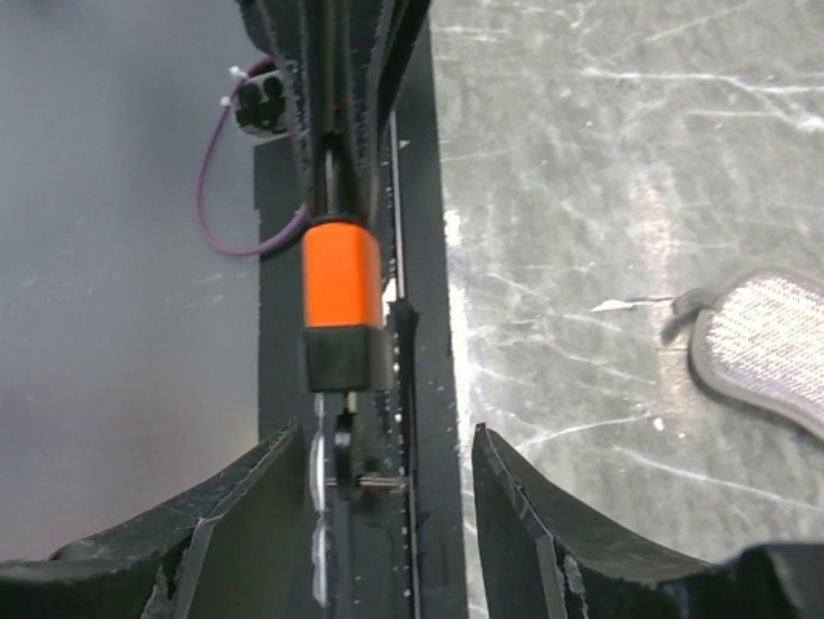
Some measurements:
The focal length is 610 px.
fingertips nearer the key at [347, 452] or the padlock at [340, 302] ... The key
